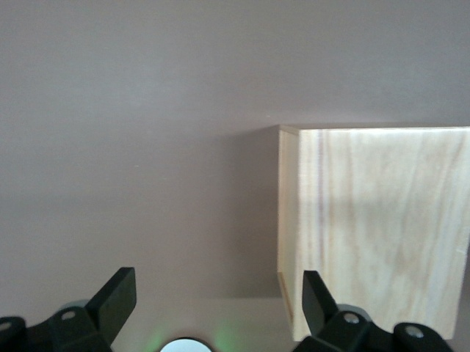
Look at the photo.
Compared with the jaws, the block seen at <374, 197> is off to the right.
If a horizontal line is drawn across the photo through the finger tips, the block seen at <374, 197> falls above it.
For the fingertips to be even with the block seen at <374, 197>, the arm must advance 0.247 m.
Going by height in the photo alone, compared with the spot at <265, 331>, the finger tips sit higher.
